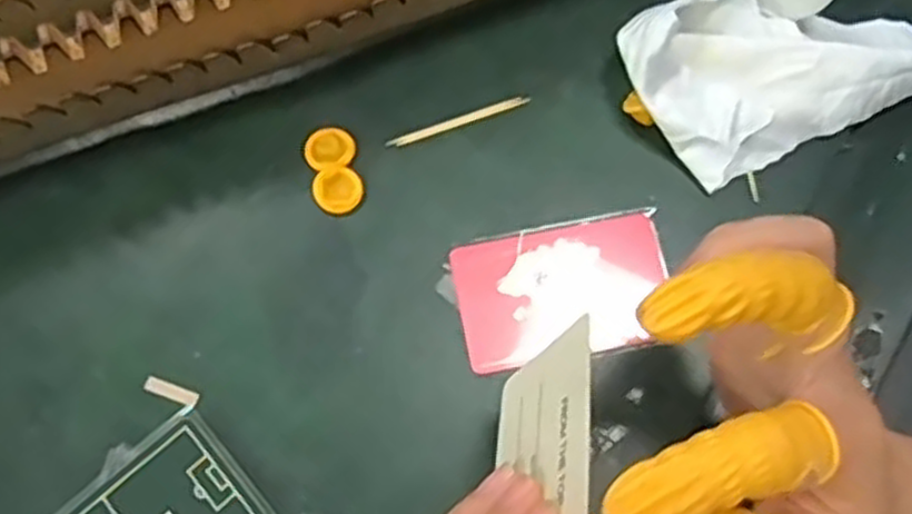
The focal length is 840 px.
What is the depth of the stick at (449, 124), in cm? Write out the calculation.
Edge pixels: (385, 146), (529, 97)
Real span ≈ 6.7 cm
Span in pixels = √((529 - 385)² + (146 - 97)²) = 152 px
Distance = focal length × real span / span in pixels = 840 × 6.7 / 152 = 37.0 cm
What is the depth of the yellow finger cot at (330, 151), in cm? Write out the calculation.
Edge pixels: (303, 149), (357, 149)
Real span ≈ 2.4 cm
Span in pixels = 357 - 303 = 54 px
Distance = focal length × real span / span in pixels = 840 × 2.4 / 54 = 37.3 cm
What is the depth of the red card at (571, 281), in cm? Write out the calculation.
Edge pixels: (455, 306), (666, 264)
Real span ≈ 8.9 cm
Span in pixels = √((666 - 455)² + (306 - 264)²) = 215 px
Distance = focal length × real span / span in pixels = 840 × 8.9 / 215 = 34.8 cm
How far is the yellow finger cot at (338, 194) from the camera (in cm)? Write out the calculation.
Edge pixels: (311, 191), (365, 191)
Real span ≈ 2.3 cm
Span in pixels = 365 - 311 = 54 px
Distance = focal length × real span / span in pixels = 840 × 2.3 / 54 = 35.8 cm
